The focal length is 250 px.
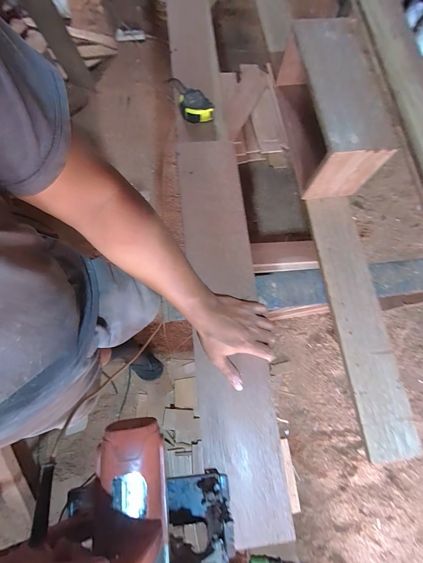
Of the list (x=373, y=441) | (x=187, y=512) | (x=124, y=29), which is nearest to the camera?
(x=187, y=512)

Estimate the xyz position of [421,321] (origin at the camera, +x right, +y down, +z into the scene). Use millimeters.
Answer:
(1026, 195, 1217)

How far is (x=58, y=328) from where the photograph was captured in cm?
29.4

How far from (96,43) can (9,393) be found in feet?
7.178

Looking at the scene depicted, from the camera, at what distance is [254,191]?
1.476 metres

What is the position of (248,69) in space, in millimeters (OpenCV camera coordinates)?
(207, -1177, 1376)

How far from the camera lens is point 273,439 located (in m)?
0.418

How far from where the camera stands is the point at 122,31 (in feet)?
5.236

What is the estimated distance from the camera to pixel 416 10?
1242 millimetres

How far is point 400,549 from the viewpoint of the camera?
1018 mm

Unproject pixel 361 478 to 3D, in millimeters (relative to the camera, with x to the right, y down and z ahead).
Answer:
(648, 856, 1077)

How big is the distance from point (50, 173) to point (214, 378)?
38.7cm

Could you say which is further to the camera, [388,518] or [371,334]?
[388,518]

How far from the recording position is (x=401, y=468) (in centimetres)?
107.7

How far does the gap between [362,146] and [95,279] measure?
1.829ft

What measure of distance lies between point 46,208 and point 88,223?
4.3 centimetres

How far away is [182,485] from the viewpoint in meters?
0.400

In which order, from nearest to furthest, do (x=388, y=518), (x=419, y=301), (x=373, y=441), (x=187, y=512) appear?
(x=187, y=512), (x=373, y=441), (x=419, y=301), (x=388, y=518)

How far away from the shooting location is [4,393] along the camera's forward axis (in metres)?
0.256

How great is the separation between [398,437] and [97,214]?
2.075 ft

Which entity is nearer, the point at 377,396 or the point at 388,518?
the point at 377,396

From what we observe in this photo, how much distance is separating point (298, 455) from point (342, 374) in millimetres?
415

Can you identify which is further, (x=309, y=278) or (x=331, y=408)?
(x=331, y=408)
